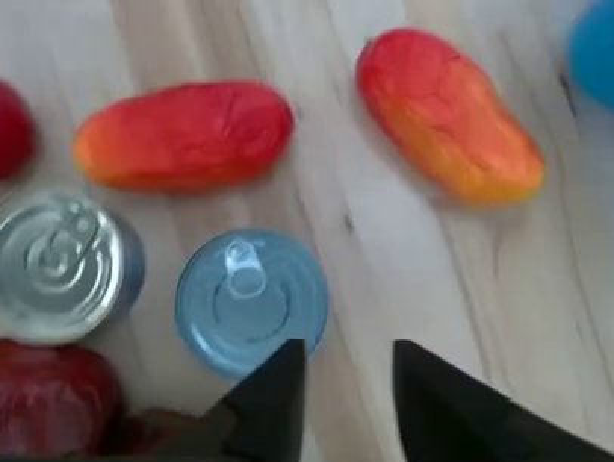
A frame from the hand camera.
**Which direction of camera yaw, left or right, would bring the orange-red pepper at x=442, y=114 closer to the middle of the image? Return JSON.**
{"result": "right"}

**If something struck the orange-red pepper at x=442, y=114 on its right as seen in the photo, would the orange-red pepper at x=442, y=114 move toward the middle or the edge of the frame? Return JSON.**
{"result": "the middle"}

